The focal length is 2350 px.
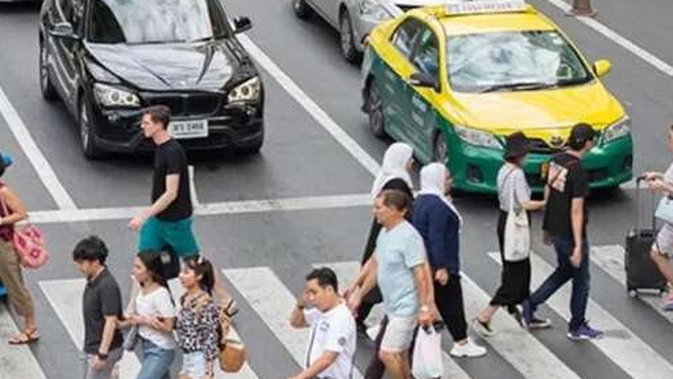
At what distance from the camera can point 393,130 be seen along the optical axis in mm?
24537

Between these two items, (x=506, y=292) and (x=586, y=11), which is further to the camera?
(x=586, y=11)

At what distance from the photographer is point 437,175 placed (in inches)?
704

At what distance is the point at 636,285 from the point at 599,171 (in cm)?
262

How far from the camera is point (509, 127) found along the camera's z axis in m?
22.6

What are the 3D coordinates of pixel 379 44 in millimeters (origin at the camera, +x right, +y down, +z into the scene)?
(460, -1550, 25174)

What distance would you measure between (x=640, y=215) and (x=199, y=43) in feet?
16.7

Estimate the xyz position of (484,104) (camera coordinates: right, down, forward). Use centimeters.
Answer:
(145, -83, 2296)

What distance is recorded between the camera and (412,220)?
1790 cm

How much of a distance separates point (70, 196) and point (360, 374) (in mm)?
5366

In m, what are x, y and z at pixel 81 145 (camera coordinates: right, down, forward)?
(-2.67, -0.46, 24.55)

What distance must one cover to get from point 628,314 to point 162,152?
13.9ft

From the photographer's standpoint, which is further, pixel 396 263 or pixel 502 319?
pixel 502 319

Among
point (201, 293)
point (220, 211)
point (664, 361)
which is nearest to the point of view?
point (201, 293)

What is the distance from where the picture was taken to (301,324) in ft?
53.8

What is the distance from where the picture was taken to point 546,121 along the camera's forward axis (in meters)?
22.7

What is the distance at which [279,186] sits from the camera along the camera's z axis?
2336cm

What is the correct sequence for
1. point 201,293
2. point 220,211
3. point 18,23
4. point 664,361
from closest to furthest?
point 201,293 < point 664,361 < point 220,211 < point 18,23

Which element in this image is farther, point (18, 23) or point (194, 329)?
point (18, 23)

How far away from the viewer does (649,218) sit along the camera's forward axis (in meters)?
22.6

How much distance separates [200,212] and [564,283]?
14.3ft

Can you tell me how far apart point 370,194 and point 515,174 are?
411 cm

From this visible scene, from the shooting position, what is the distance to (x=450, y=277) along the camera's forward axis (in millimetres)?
18116
